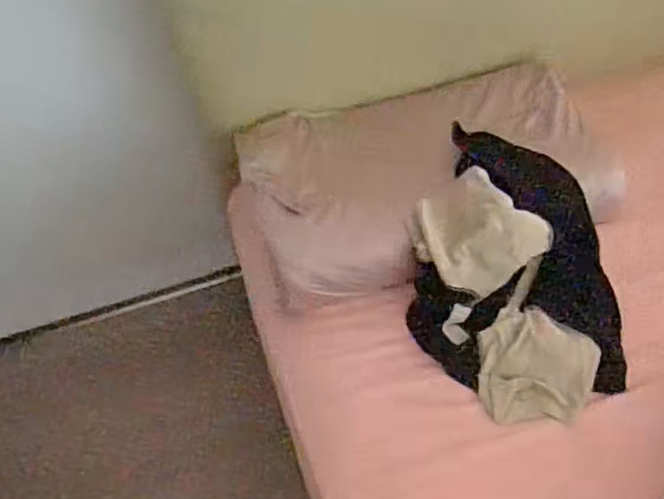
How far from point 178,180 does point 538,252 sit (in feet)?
2.289

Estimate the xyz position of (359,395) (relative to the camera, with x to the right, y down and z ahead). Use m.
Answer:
(0.042, 0.218, 0.938)

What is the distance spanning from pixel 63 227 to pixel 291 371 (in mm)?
520

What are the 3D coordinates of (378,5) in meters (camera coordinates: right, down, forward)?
(0.096, -0.493, 1.306)

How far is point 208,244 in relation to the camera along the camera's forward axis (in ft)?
4.234

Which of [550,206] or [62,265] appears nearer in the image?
[550,206]

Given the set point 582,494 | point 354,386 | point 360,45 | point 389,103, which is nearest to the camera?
point 582,494

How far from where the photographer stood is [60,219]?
3.815 feet

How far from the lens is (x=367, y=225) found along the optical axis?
0.954 m

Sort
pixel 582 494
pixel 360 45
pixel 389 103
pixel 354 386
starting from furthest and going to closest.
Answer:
1. pixel 360 45
2. pixel 389 103
3. pixel 354 386
4. pixel 582 494

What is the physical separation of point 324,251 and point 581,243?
0.397 meters

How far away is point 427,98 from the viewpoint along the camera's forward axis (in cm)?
110.1

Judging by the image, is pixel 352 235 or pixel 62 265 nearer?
pixel 352 235

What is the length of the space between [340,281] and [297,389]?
172mm

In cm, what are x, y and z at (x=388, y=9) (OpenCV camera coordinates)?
(11.8, -48.8, 131.4)

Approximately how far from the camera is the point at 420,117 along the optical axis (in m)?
1.076

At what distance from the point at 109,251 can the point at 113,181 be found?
12.9 cm

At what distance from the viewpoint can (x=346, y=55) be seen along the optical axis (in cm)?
131.2

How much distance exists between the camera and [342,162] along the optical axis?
101.3cm

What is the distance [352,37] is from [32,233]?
710mm

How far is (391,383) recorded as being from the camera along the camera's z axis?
3.068ft

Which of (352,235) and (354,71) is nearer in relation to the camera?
(352,235)

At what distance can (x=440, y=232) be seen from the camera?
0.900m
